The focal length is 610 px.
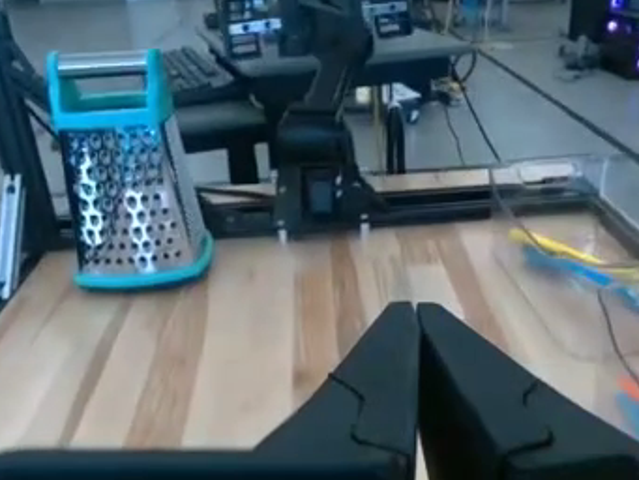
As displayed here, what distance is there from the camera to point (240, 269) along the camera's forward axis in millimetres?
734

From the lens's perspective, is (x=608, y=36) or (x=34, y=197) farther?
(x=608, y=36)

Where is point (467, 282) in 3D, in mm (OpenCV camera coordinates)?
(166, 47, 676)

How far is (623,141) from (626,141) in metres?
0.022

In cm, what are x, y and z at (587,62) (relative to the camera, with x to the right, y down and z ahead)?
(226.8, -149.9, 498.3)

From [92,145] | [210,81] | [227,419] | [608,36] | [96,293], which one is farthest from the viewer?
[608,36]

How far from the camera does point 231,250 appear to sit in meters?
0.780

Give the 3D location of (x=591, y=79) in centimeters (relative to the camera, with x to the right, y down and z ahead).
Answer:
(217.2, -128.0, 470.8)

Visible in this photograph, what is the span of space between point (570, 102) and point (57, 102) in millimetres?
4217

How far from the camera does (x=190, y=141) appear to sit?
3.520 feet

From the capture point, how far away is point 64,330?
64.1 centimetres

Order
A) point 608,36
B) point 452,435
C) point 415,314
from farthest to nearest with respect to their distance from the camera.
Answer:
point 608,36 > point 415,314 > point 452,435

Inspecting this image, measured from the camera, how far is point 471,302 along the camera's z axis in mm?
641

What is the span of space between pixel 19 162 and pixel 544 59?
5.341m

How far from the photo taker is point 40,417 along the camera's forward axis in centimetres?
53.1

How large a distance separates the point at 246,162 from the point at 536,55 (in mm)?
4929

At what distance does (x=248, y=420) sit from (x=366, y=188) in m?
0.391

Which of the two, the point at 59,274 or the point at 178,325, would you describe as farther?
the point at 59,274

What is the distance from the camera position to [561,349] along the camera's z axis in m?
0.561

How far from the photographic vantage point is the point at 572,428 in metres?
0.060

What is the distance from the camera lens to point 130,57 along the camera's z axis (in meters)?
0.632

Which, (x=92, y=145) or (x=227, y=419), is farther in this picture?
(x=92, y=145)

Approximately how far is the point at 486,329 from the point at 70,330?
42.0 cm
